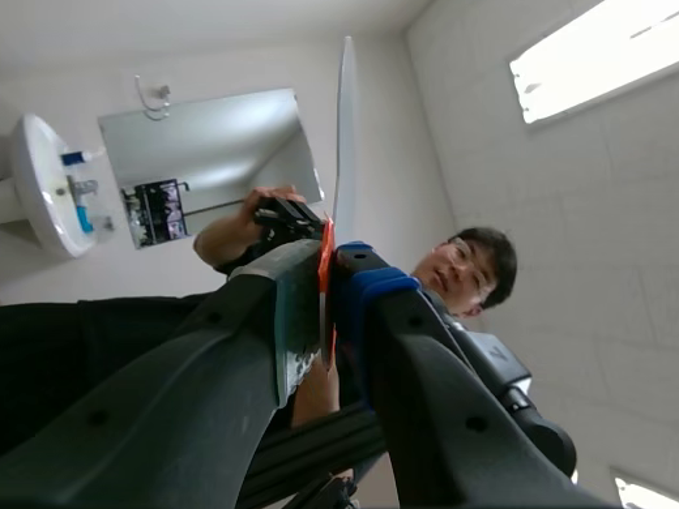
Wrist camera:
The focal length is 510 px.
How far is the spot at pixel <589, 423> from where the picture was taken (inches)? The camera is 81.7 inches from the spot at pixel <589, 423>.
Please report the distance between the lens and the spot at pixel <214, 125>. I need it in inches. Close to 99.9 inches.
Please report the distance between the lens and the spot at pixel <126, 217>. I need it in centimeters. 238.7 centimeters.
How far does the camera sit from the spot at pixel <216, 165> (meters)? 2.577 meters or so.
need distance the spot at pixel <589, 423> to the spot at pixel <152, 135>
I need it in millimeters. About 2353 millimeters apart.
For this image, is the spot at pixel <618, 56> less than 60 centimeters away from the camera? Nope.
